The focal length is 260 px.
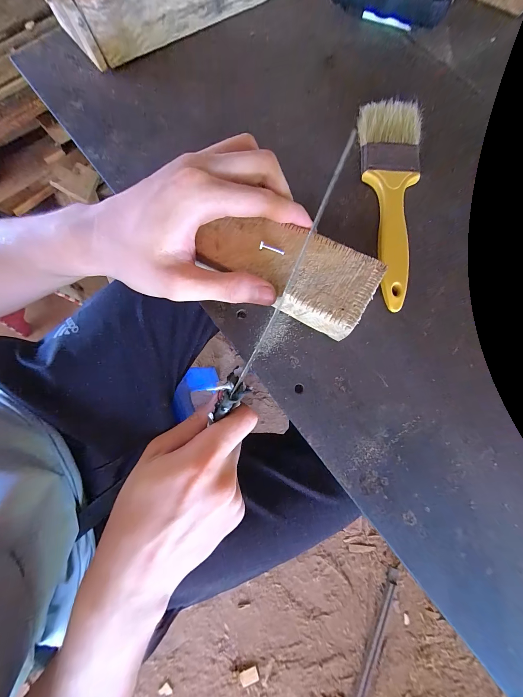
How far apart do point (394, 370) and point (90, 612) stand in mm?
247

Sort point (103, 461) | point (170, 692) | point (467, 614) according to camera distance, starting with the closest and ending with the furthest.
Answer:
point (467, 614) < point (103, 461) < point (170, 692)

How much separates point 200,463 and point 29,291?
7.91 inches

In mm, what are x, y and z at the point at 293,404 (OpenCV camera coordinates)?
(23, 40, 185)

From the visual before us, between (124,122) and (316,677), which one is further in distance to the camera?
(316,677)

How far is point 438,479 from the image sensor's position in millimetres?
174

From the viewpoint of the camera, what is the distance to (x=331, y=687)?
29.95 inches

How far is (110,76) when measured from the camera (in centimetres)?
24.8

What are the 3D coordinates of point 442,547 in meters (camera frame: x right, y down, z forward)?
(0.116, 0.128, 0.167)

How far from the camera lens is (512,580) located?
0.532 feet

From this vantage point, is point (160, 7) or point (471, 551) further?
point (160, 7)

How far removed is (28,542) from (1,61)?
1.21 m

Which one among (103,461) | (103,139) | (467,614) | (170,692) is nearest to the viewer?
(467,614)

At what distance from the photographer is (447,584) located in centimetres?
16.4

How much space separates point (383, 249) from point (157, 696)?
4.147 ft

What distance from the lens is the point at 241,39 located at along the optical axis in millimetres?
265

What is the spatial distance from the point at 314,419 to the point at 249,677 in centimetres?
107.0

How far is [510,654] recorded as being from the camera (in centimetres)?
15.5

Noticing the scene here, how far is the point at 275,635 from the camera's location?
785mm

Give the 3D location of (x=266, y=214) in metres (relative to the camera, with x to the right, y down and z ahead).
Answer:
(0.003, -0.087, 0.170)

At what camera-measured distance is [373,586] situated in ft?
2.65

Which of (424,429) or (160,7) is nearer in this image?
(424,429)

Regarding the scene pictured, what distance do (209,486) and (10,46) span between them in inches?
50.77
